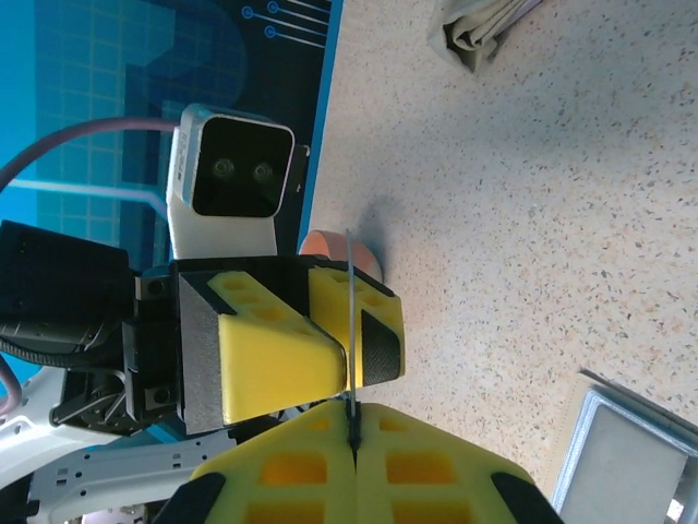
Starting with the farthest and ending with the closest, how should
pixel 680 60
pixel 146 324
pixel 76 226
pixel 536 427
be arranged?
pixel 76 226
pixel 536 427
pixel 680 60
pixel 146 324

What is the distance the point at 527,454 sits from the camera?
0.310m

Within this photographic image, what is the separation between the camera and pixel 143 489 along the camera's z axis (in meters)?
0.436

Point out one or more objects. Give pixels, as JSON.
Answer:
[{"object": "credit cards", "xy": [351, 311]}]

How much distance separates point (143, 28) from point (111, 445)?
576 mm

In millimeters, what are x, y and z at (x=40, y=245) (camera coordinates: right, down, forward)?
(-151, -10, 206)

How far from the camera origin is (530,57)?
1.065 feet

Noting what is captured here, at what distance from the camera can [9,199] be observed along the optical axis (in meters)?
0.625

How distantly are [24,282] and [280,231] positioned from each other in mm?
609

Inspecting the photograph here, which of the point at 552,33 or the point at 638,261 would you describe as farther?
the point at 552,33

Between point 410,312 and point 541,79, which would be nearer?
point 541,79

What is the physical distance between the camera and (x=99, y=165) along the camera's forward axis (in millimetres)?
657

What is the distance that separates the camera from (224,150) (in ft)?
0.575

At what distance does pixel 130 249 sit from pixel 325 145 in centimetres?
36.8

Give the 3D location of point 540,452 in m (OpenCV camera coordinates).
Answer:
(0.134, 0.132, 0.300)

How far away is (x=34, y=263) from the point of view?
200mm

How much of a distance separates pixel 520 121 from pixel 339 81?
0.390 meters

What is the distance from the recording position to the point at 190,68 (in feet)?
2.190
